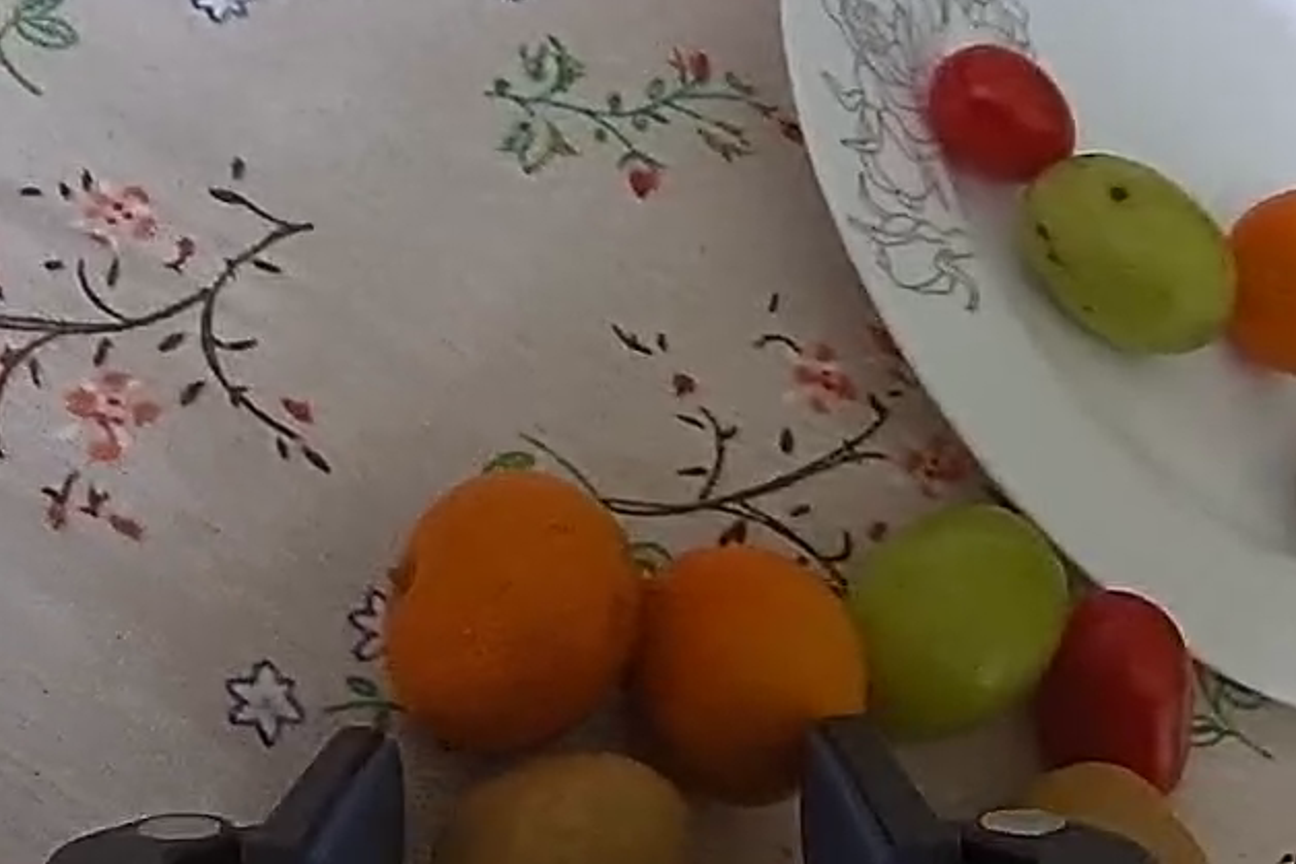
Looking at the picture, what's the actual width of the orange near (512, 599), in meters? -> Approximately 0.027 m
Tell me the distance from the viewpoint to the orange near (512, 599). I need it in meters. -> Approximately 0.165 m
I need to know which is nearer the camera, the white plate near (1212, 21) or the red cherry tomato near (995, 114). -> The red cherry tomato
